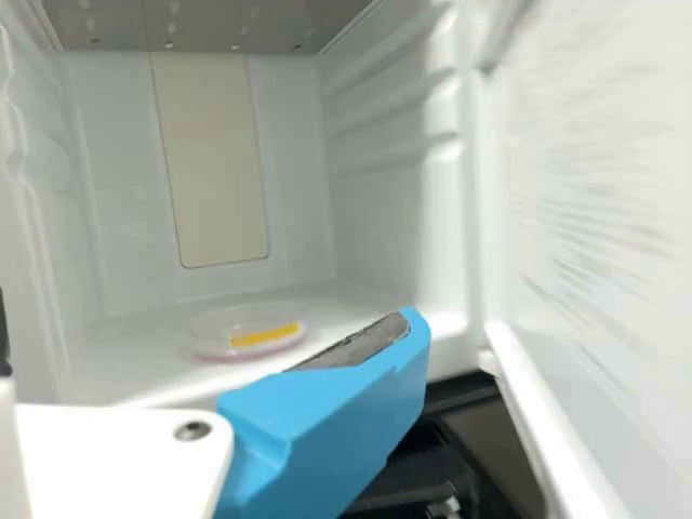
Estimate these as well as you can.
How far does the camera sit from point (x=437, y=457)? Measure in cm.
approximately 32.4 centimeters

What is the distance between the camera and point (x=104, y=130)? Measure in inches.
approximately 20.2 inches

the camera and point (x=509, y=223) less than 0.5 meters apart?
yep

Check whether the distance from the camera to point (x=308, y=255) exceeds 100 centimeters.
nope

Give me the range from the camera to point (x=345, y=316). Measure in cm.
approximately 42.0 centimeters

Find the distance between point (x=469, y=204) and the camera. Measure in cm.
approximately 35.1 centimeters

